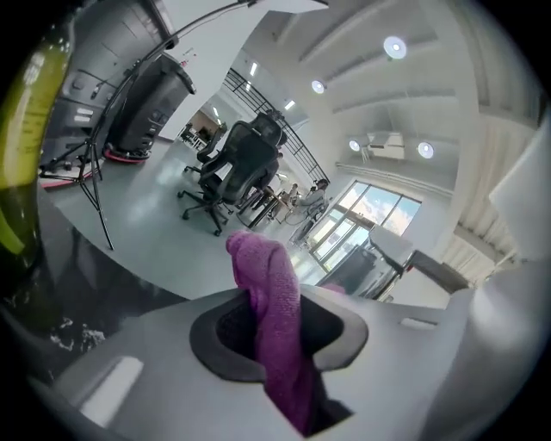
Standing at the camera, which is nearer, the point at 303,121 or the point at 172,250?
the point at 172,250

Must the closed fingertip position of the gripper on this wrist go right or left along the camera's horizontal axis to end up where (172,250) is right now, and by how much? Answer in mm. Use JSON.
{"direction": "left", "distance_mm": 673}

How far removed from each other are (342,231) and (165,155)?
5647mm

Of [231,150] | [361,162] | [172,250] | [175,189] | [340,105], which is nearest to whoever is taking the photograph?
[172,250]

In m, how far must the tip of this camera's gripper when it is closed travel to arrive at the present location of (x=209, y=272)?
0.91

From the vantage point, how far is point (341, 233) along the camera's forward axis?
4.72m

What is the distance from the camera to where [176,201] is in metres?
1.13

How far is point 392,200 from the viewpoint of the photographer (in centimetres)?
375.3

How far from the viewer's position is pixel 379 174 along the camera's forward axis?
403.4 centimetres

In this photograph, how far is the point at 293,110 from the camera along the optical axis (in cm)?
424.4

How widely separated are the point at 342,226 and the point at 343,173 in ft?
8.74

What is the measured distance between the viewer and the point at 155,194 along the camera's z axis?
940 mm

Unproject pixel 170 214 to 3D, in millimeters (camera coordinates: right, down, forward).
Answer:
(-887, -57, 934)

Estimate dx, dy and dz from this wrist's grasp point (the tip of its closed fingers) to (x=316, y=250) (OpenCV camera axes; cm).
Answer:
(171.5, 117.0, 508.0)

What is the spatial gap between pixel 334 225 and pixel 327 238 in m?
0.61

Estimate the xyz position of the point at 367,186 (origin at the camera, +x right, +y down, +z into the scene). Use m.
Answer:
(3.869, -1.436, 4.711)

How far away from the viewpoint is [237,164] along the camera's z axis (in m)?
1.06

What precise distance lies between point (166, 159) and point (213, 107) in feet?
12.15

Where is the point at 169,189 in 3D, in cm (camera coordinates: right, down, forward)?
(-115.7, -34.8, 118.4)

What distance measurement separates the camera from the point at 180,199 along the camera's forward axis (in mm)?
1218

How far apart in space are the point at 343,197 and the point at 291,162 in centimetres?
277.0

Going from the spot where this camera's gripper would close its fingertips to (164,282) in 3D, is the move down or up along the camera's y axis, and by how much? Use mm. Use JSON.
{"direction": "down", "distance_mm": 269}

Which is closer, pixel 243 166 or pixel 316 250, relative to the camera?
pixel 243 166

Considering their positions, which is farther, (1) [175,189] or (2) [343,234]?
(2) [343,234]

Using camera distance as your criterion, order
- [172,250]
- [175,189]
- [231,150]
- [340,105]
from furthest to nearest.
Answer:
[340,105] > [175,189] > [231,150] > [172,250]

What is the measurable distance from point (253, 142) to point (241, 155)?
0.491 ft

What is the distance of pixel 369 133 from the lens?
383.6cm
